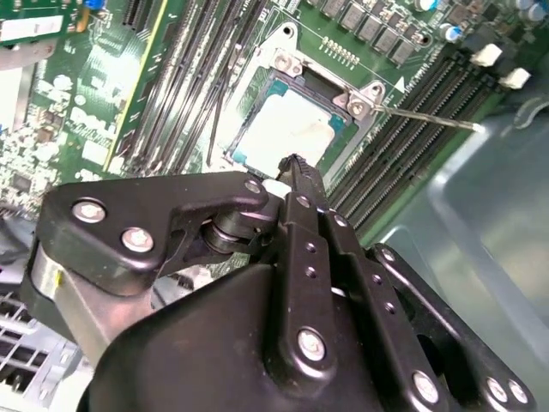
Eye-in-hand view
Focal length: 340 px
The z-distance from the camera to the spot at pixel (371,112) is 19 cm.
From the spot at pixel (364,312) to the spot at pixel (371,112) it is 13 cm.
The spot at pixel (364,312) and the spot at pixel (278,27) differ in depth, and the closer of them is the spot at pixel (364,312).
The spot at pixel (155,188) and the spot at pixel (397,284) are 8 cm apart.
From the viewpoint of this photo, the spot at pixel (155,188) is 9 cm away.
